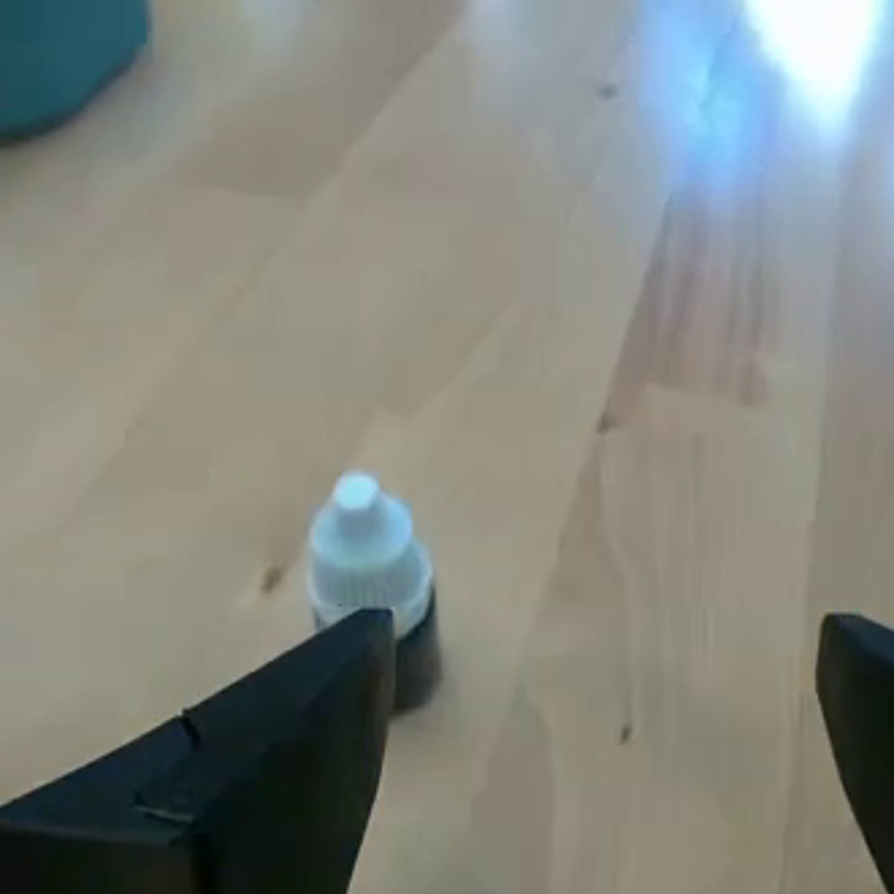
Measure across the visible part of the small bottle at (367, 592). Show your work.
Physical size ≈ 1.7 cm
Opposite edges: (310, 597), (431, 587)
Size in the image = √((431 − 310)² + (597 − 587)²) = 121 px
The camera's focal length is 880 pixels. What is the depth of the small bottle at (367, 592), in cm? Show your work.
Depth = focal length × physical size / size in the image = 880 × 1.7 / 121 = 12.4 cm
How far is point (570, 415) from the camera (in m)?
0.191
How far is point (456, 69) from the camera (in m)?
0.289
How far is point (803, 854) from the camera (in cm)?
13.4
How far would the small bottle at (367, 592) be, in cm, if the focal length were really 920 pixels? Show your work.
Depth = focal length × physical size / size in the image = 920 × 1.7 / 121 = 12.9 cm
